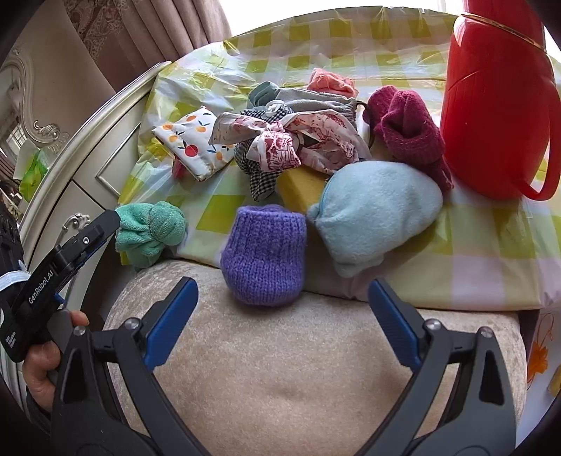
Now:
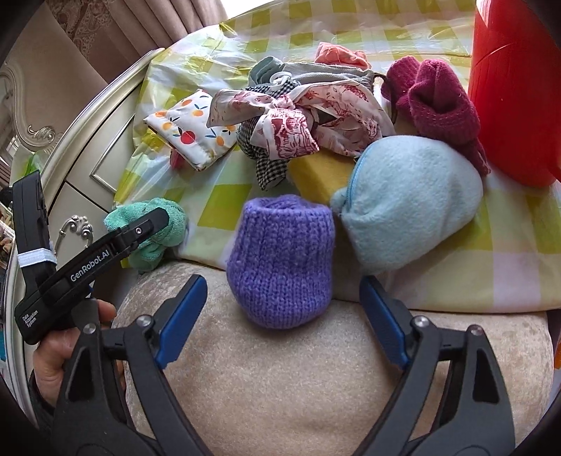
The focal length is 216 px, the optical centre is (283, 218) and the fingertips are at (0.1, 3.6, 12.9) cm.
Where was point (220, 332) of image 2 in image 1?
[211, 314]
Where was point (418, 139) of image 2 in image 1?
[380, 162]
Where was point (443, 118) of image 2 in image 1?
[409, 142]
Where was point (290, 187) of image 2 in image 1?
[276, 199]
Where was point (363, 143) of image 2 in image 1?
[341, 164]
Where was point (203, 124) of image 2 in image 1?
[206, 140]
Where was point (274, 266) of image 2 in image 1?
[256, 253]
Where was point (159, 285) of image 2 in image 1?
[156, 279]
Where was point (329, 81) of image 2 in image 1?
[314, 110]
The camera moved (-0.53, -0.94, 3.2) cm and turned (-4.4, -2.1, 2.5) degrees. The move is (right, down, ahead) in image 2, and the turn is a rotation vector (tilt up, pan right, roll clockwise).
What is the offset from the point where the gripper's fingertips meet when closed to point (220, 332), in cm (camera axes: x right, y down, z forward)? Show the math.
Match in image 1: (211, 314)
Lens distortion: too large to triangulate
Depth by eye ≈ 11.4 cm
Right of the camera ≈ -3.8 cm
Down from the camera ≈ 6.9 cm
Offset = (right, down, depth) - fingertips = (-3.8, 6.9, 11.4) - (0.1, 3.6, 12.9) = (-3.9, 3.3, -1.5) cm
Between the fingers? no
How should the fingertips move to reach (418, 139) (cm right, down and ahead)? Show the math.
Match in image 1: (380, 162)
Lens distortion: too large to triangulate
Depth by eye ≈ 12.3 cm
Right of the camera ≈ 9.5 cm
Down from the camera ≈ -5.6 cm
Offset = (right, down, depth) - fingertips = (9.5, -5.6, 12.3) - (0.1, 3.6, 12.9) = (9.4, -9.2, -0.6) cm
Between the fingers? no
